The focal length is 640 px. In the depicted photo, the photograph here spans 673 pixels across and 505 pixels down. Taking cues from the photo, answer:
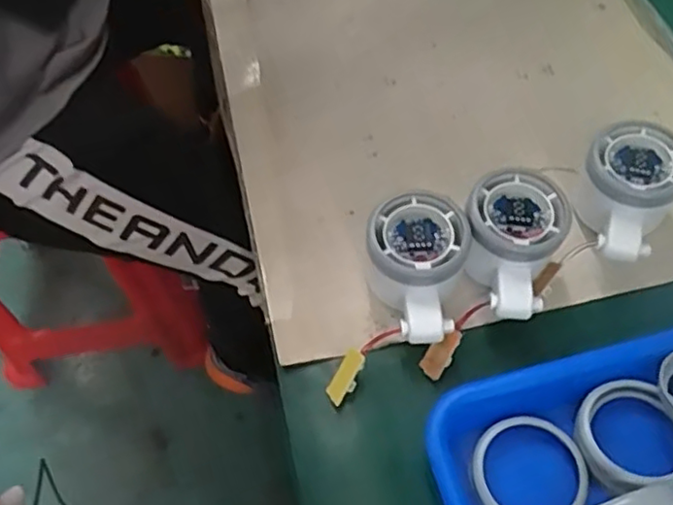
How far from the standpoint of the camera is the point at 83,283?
1191 mm

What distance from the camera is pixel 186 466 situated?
3.271 feet

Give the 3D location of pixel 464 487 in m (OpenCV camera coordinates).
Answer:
(0.066, 0.120, 0.326)

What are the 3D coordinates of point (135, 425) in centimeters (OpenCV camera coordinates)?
(-32.6, 28.1, 103.3)

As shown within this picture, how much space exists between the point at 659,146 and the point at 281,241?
9.32 inches

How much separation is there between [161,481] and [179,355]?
0.197m

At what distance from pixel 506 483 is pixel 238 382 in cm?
75.6

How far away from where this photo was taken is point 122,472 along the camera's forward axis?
988 millimetres

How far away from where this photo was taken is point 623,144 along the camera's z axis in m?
0.379

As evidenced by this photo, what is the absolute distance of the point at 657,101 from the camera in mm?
460

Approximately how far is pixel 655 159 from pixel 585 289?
8.7 cm

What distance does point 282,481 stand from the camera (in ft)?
3.150

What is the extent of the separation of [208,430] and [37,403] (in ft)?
0.957

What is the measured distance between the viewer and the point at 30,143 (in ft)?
1.996

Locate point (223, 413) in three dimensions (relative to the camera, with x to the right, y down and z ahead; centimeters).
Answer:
(-18.4, 26.2, 103.9)

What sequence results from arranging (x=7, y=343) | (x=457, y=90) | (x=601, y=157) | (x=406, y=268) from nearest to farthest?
(x=406, y=268)
(x=601, y=157)
(x=457, y=90)
(x=7, y=343)

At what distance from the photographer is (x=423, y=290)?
13.54 inches

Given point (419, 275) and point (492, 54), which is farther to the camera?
point (492, 54)

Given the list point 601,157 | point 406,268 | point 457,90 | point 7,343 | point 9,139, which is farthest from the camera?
point 7,343

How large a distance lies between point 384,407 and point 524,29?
12.44 inches

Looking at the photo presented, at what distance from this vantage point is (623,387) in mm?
341

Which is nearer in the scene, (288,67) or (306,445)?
(306,445)
